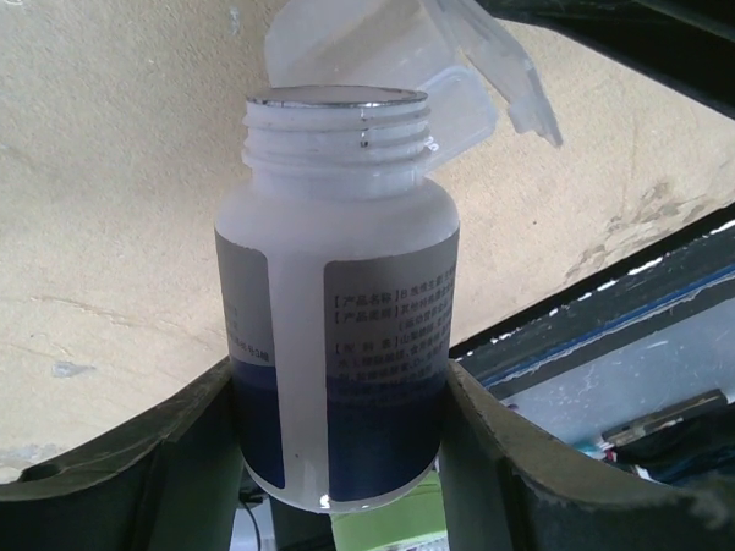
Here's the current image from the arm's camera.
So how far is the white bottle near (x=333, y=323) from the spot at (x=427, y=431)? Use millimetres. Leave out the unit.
37

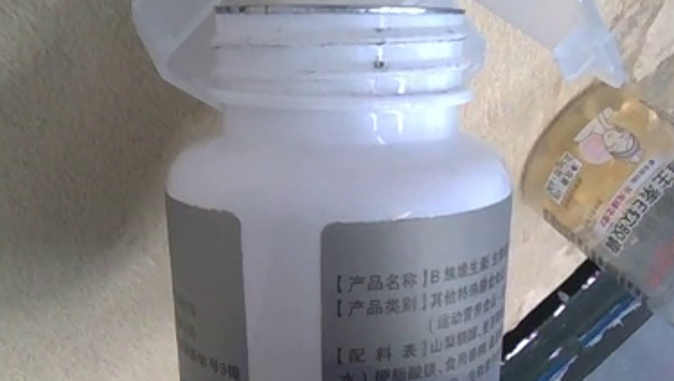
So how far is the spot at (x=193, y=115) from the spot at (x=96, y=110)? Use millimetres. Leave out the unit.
20

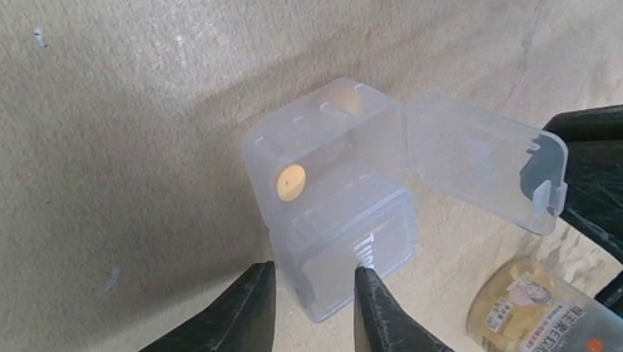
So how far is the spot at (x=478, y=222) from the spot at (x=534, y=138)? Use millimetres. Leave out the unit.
108

